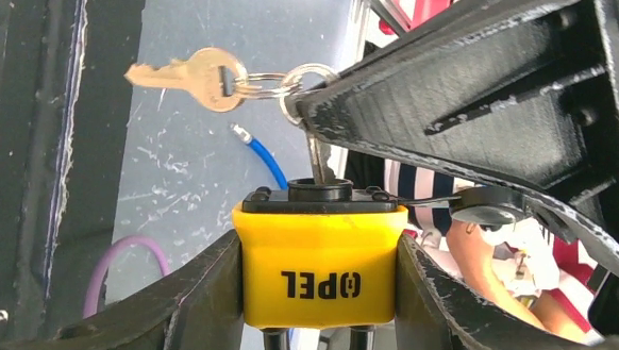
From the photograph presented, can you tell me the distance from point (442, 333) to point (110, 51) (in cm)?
31.8

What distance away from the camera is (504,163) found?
13.6cm

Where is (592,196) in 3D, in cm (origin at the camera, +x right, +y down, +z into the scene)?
(9.0, 0.7, 13.8)

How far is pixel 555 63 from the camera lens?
0.411 ft

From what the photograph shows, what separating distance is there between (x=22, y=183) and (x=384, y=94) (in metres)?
0.258

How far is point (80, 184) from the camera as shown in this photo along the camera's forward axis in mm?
324

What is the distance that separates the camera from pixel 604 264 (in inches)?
5.84

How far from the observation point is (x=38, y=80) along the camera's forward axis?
28.8cm

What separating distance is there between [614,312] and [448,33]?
5.59 inches

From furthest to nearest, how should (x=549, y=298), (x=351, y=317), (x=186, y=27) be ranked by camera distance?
(x=549, y=298), (x=186, y=27), (x=351, y=317)

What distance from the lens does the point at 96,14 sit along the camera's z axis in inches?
12.19

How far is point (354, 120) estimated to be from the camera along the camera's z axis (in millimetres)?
126

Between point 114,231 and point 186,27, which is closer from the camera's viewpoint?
point 114,231

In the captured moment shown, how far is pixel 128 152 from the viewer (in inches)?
13.99

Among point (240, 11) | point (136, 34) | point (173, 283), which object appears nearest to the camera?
point (173, 283)

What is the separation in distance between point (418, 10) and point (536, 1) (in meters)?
0.845

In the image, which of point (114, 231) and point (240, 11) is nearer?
point (114, 231)

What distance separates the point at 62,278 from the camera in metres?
0.325

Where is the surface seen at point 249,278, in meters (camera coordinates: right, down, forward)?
(-0.016, 0.028, 0.127)

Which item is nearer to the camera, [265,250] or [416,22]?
[265,250]

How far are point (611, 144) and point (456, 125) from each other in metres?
0.046

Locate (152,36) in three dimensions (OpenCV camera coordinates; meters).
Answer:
(-0.119, -0.105, 0.355)
